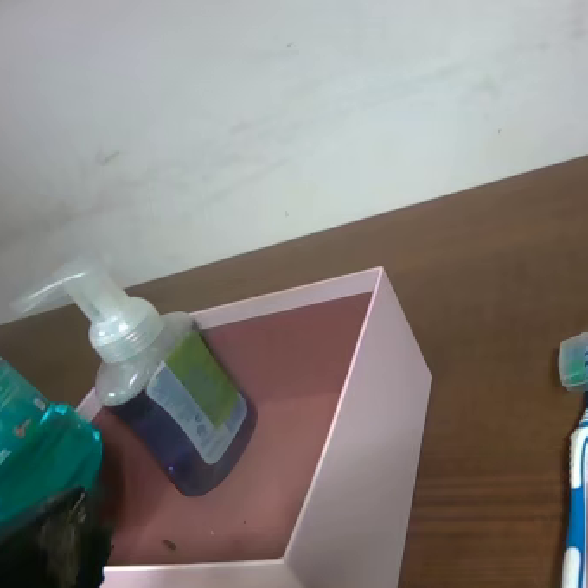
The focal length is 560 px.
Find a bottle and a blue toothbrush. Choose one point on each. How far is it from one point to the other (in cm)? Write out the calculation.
Bottle: at (166, 389), depth ≈ 34.4 cm
Blue toothbrush: at (581, 369), depth ≈ 32.0 cm
Offset in the image plane ≈ 24.6 cm
Depth offset = 34.4 - 32.0 = 2.4 cm
Distance = √(offset in the image plane² + depth offset²) = √(24.6² + 2.4²) = 24.7 cm
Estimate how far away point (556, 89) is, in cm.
54.0
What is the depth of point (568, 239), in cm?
45.8
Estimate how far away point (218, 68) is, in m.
0.594
